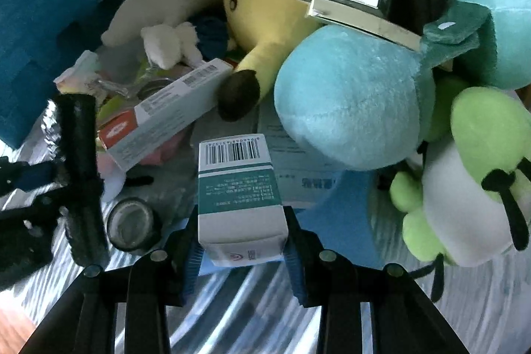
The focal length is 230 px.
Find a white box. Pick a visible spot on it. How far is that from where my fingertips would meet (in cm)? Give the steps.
Where the fingertips would meet: pixel (246, 214), depth ≈ 12.9 cm
White box: pixel (243, 227), depth ≈ 8.8 cm
Forward = object depth - fingertip depth = 8.8 - 12.9 = -4.1 cm
Right of the fingertips ≈ -0.2 cm
Down from the fingertips ≈ -0.6 cm
Distance = sqrt(forward^2 + right^2 + down^2) = sqrt((-4.1)^2 + (-0.2)^2 + (-0.6)^2) = 4.1 cm
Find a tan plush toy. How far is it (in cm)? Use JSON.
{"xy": [267, 22], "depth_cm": 20.8}
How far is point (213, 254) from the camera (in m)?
0.093
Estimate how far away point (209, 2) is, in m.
0.261
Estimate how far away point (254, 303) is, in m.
0.156
